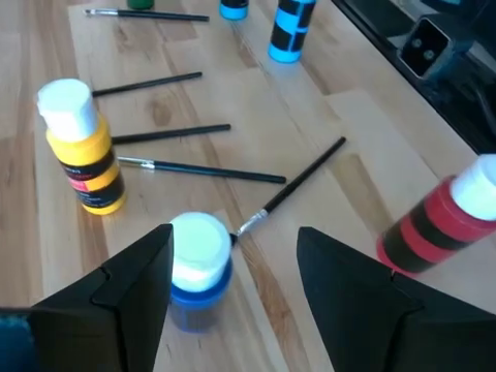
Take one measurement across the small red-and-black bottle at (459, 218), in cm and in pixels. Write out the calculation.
Actual size ≈ 3.3 cm
Opposite edges: (438, 185), (474, 241)
Size in the image = √((474 − 438)² + (241 − 185)²) = 67 px
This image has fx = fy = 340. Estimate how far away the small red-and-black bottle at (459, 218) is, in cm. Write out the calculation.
Distance = focal length × actual size / size in the image = 340 × 3.3 / 67 = 16.7 cm
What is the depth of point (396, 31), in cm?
37.5
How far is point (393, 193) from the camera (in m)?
0.260
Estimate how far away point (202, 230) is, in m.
0.129
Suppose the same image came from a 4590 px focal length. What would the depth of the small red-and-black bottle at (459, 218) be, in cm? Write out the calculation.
Distance = focal length × actual size / size in the image = 4590 × 3.3 / 67 = 226.1 cm
